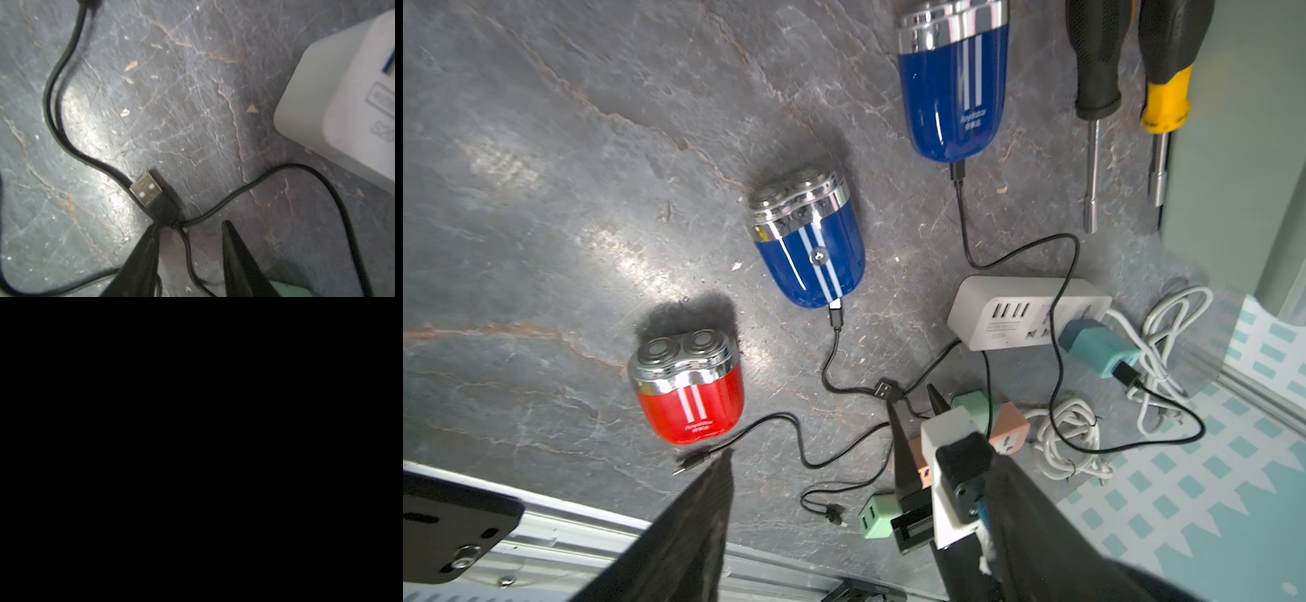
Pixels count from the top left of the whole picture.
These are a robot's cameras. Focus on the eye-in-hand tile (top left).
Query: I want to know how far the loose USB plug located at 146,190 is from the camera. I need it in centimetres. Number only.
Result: 9.2
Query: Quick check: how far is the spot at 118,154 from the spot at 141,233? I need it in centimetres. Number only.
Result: 4.6
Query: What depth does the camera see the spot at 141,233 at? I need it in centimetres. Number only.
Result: 9.7
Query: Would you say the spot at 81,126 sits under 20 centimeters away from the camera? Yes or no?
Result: Yes.
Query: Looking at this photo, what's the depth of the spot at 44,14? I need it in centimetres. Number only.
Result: 6.9
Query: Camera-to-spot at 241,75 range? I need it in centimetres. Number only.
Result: 8.7
